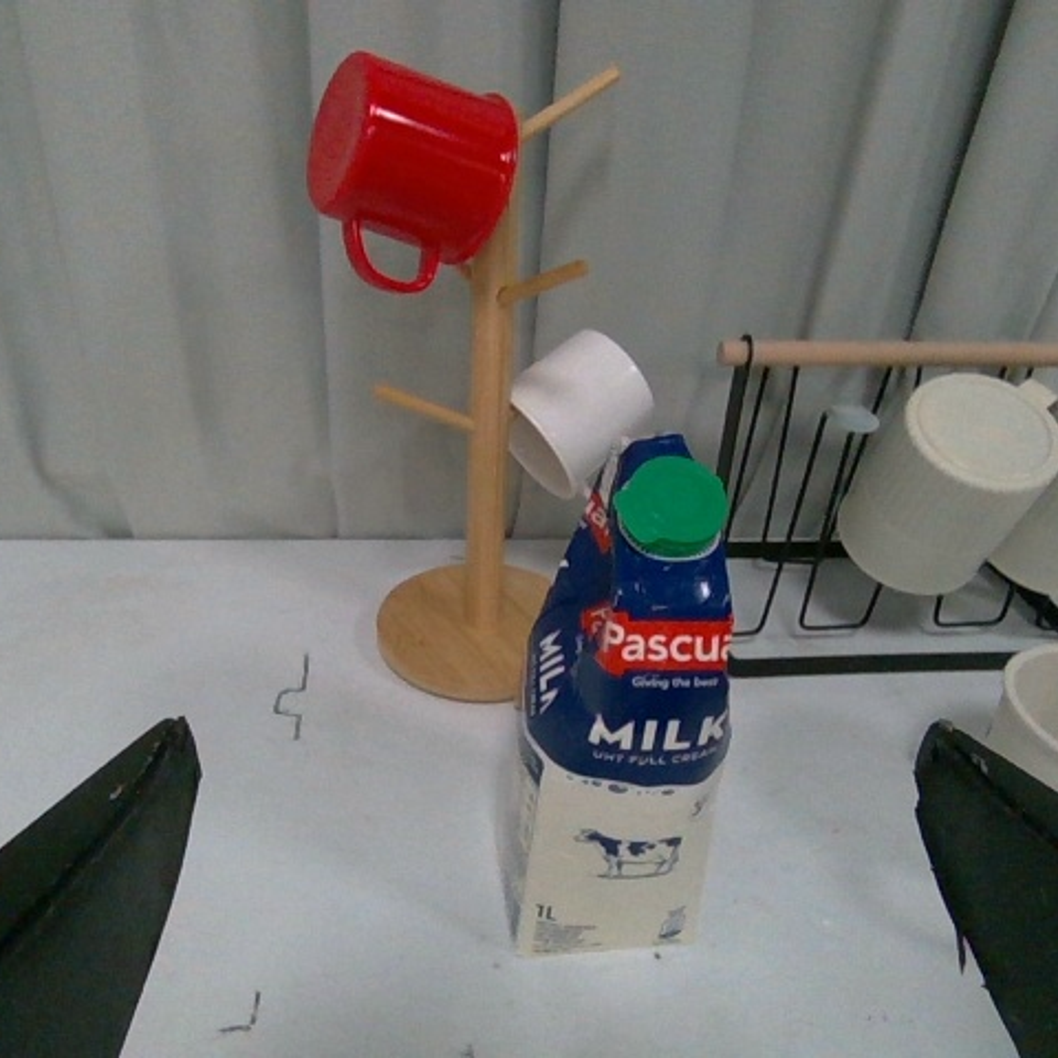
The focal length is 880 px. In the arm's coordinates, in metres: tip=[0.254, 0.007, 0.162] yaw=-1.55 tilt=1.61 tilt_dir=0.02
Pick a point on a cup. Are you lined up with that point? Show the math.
Cup: pixel (968, 457)
Going straight down, the gripper lands: below the image
Gap right in the image ≈ 0.238 m
Gap up in the image ≈ 0.305 m
Image right, in the arm's axes = (cos(yaw), sin(yaw)) = (cos(-1.55), sin(-1.55)) = (0.021, -1.000)
Image up, in the arm's axes = (-sin(yaw), cos(yaw)) = (1.000, 0.021)
Move = gap right × image right + gap up × image up = 0.238 × (0.021, -1.000) + 0.305 × (1.000, 0.021) = (0.310, -0.232) m
Goal = tip + move = (0.254, 0.007) + (0.310, -0.232) = (0.564, -0.225) m
Distance to move = √(0.310² + (-0.232)²) = 0.387 m
Lined up (within 0.02 m)? 0.387 ≥ 0.02, so no
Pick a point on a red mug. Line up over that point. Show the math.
Red mug: pixel (413, 155)
Going straight down, the gripper lands: below the image
Gap right in the image ≈ -0.028 m
Gap up in the image ≈ 0.304 m
Image right, in the arm's axes = (cos(yaw), sin(yaw)) = (cos(-1.55), sin(-1.55)) = (0.021, -1.000)
Image up, in the arm's axes = (-sin(yaw), cos(yaw)) = (1.000, 0.021)
Move = gap right × image right + gap up × image up = -0.028 × (0.021, -1.000) + 0.304 × (1.000, 0.021) = (0.303, 0.034) m
Goal = tip + move = (0.254, 0.007) + (0.303, 0.034) = (0.557, 0.041) m
Distance to move = √(0.303² + 0.034²) = 0.305 m
Lined up before moving (within 0.02 m)? 0.305 ≥ 0.02, so no
